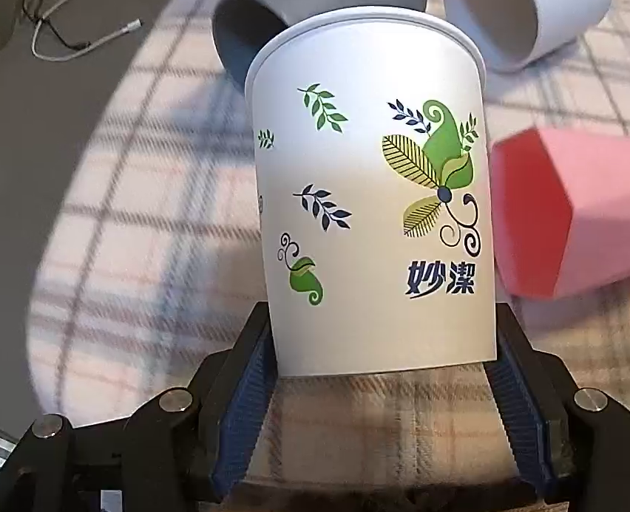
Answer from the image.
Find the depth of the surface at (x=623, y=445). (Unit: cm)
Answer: 5.9 centimetres
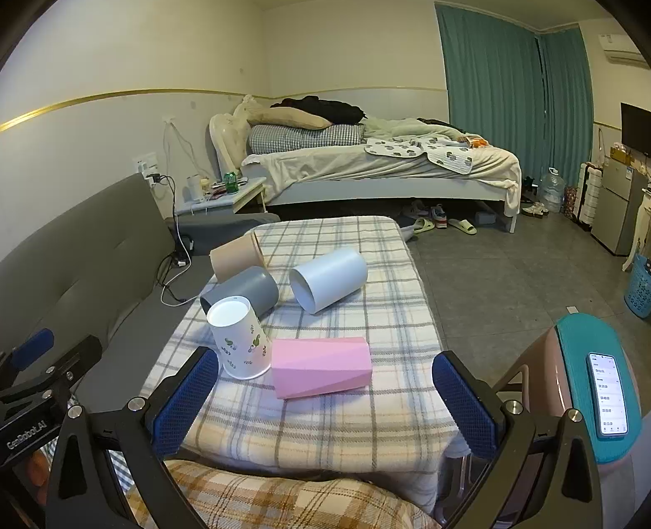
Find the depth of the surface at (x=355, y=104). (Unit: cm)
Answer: 256.1 centimetres
